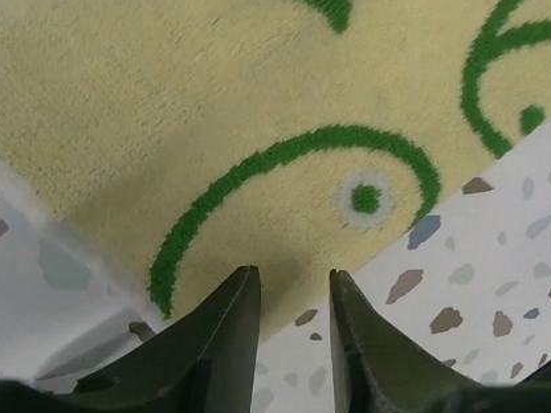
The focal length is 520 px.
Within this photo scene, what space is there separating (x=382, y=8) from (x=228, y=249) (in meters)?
0.087

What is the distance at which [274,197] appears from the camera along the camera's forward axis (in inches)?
6.42

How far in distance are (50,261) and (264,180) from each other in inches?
2.75

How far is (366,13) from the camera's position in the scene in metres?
0.149

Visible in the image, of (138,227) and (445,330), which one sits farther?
(445,330)

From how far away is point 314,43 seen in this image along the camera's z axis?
0.481 feet

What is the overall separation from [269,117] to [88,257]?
71mm

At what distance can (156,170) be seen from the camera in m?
0.147

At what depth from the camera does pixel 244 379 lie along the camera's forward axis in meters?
0.118

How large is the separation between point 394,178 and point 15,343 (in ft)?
0.437

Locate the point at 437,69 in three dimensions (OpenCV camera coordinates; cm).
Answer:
(5.4, -4.5, 16.6)

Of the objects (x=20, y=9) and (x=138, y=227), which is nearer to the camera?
(x=20, y=9)

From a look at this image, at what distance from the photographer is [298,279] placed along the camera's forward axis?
17.7cm

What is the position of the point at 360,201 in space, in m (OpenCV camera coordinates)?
(0.029, -0.002, 0.173)

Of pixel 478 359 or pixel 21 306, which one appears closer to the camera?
pixel 21 306

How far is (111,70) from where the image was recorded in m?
0.131

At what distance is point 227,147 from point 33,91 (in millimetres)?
51

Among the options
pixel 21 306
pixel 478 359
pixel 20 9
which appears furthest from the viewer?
pixel 478 359

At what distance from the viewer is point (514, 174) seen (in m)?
0.223

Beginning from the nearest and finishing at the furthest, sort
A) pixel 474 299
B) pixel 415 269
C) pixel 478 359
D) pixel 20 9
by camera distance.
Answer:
pixel 20 9 → pixel 415 269 → pixel 474 299 → pixel 478 359

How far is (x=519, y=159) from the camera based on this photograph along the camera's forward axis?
0.221 meters

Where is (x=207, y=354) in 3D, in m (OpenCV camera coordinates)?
(-0.011, 0.024, 0.087)
